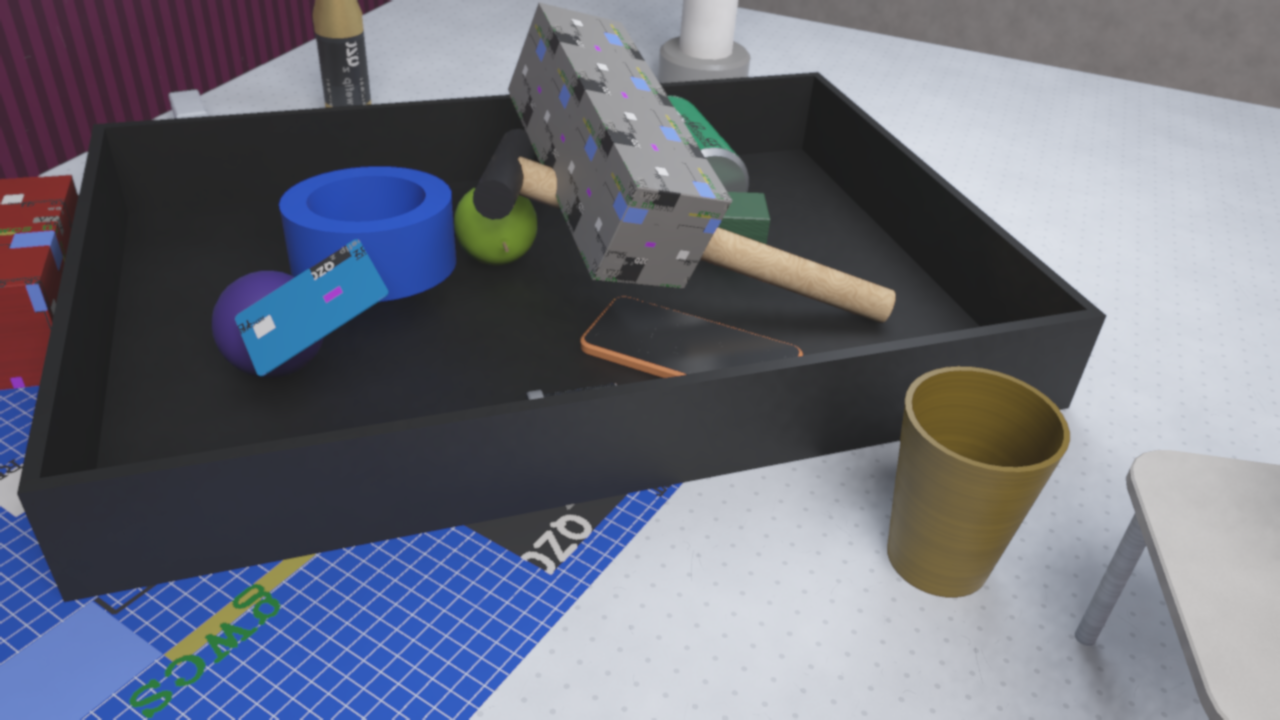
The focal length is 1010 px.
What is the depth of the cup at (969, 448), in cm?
53.0
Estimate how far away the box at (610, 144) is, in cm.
67.1
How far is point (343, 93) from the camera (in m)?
0.936
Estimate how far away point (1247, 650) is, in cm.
37.3
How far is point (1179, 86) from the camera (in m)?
2.860
